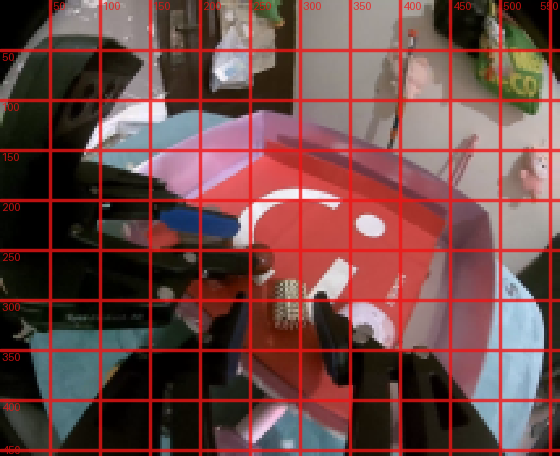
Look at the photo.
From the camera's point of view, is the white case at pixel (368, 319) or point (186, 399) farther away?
the white case at pixel (368, 319)
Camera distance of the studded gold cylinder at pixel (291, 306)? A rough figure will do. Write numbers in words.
one hundred thirty-five millimetres
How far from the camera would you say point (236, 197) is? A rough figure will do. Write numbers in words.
two hundred forty-two millimetres
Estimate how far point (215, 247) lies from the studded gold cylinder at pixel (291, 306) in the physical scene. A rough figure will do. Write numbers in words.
sixty-one millimetres
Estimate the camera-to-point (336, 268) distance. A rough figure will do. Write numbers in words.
one hundred eighty-four millimetres
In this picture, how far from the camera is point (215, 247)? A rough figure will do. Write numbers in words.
one hundred fourteen millimetres
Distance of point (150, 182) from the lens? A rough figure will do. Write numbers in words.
one hundred thirty-one millimetres
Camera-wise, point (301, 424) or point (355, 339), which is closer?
point (355, 339)
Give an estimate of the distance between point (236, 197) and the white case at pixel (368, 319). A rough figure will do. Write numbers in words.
one hundred eighty-nine millimetres
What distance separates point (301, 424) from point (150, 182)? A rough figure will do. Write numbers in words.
one hundred ninety-nine millimetres
